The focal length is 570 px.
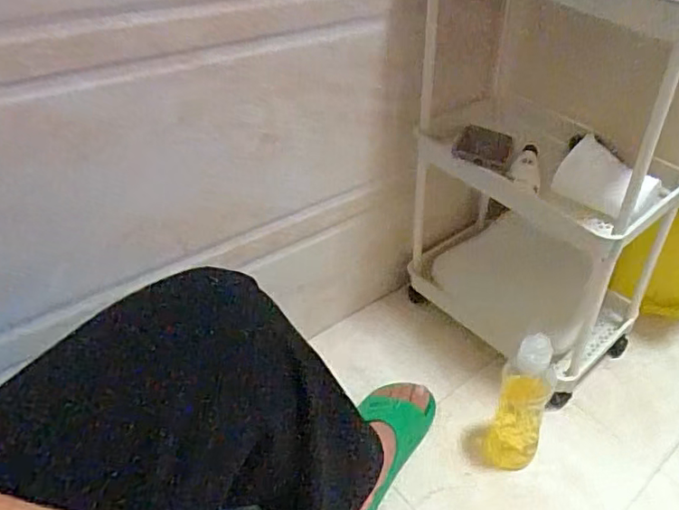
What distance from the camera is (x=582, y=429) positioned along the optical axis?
0.825 m

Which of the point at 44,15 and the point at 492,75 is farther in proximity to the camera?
the point at 492,75

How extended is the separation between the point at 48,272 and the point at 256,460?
35.0cm

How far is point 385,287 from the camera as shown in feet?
3.398

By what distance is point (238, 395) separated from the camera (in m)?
0.488

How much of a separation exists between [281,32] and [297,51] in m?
0.029

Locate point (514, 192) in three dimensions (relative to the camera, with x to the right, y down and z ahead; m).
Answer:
(0.241, -0.086, 0.750)

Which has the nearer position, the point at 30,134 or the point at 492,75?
the point at 30,134

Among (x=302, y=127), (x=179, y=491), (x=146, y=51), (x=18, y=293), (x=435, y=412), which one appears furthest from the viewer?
(x=435, y=412)

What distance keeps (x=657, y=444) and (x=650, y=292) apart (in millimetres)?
290

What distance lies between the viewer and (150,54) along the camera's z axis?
0.628 m

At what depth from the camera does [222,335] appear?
474 millimetres

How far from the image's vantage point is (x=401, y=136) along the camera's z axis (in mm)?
878

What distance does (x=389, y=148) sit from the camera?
0.891 metres

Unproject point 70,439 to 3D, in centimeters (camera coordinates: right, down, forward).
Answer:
(-17.7, 12.8, 45.3)

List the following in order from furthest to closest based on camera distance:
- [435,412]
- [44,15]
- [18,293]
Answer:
[435,412], [18,293], [44,15]

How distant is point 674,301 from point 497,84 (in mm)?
524

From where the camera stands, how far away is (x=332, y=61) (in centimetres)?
73.0

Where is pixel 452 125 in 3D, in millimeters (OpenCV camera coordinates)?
(193, -217, 939)

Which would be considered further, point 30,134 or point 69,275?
point 69,275

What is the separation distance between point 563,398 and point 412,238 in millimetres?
380

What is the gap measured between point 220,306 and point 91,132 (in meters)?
0.285

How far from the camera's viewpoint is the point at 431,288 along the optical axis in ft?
3.298
